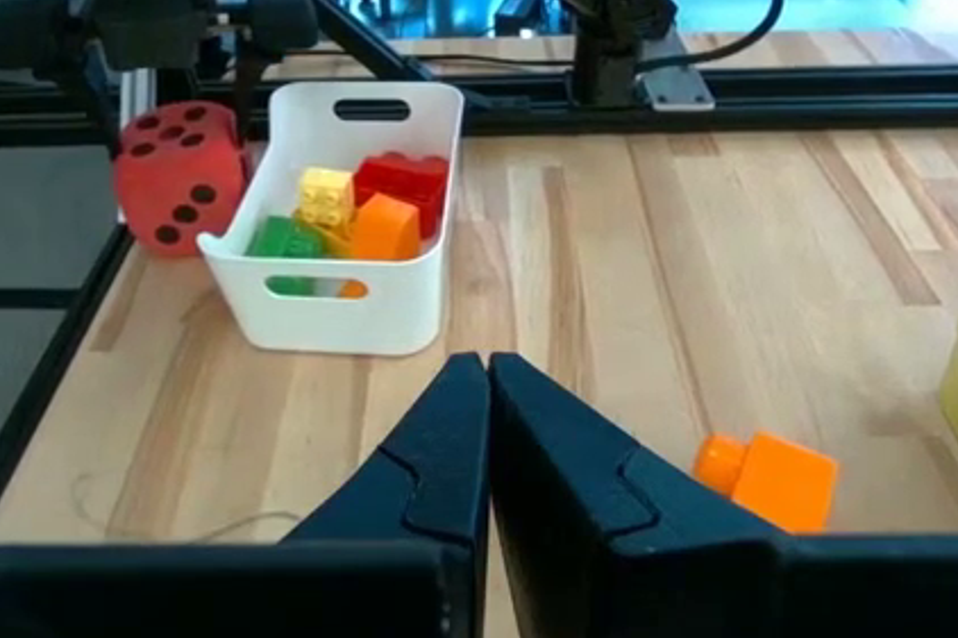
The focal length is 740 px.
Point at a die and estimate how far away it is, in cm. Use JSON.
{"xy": [178, 171], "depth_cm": 46.6}
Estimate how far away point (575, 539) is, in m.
0.069
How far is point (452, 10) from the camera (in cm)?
264.4
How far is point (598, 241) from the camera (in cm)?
51.1
